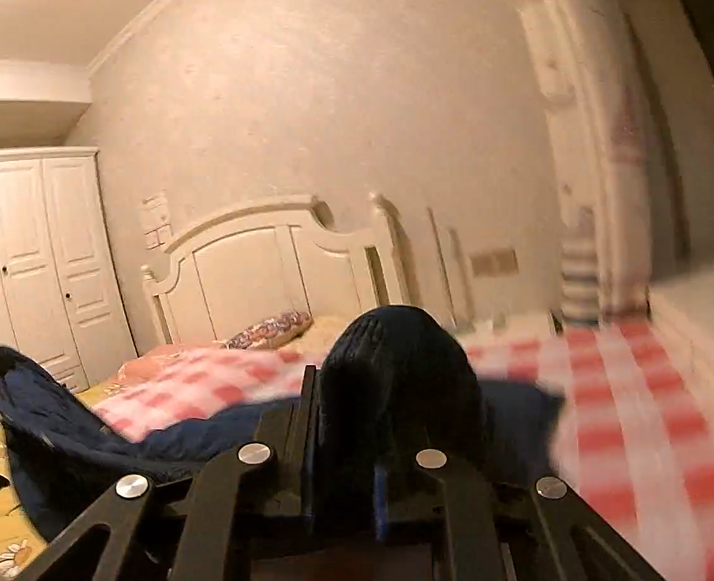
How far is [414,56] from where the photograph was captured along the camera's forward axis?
1326 millimetres

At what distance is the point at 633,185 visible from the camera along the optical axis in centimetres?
57.4

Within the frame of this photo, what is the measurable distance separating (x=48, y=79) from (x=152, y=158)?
1.29 metres

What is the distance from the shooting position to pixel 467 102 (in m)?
1.30

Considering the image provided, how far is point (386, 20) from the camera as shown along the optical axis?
1.32 m

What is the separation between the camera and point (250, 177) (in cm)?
171.7

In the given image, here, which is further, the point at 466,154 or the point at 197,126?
the point at 197,126

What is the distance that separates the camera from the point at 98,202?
2.25 m

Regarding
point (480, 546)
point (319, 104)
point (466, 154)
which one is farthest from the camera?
point (319, 104)

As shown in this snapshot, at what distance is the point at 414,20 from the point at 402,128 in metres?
0.47

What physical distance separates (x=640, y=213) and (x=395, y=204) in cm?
100.7

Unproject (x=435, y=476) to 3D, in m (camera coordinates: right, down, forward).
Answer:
(0.016, 0.038, 0.072)

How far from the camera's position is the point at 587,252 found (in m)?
0.97

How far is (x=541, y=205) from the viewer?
1.29 meters

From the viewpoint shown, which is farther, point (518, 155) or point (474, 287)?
point (474, 287)

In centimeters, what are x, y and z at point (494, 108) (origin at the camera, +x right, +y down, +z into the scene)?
(50.8, -65.8, 126.7)

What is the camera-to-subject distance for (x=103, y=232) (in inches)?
89.95

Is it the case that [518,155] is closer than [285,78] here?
Yes

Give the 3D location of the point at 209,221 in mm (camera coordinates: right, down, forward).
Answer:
(-707, -332, 1781)

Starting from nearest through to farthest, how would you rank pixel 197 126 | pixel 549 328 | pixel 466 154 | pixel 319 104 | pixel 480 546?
pixel 480 546
pixel 549 328
pixel 466 154
pixel 319 104
pixel 197 126

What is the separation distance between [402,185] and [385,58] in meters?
0.53

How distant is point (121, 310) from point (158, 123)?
1.30 m

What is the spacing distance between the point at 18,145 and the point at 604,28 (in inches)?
143.56
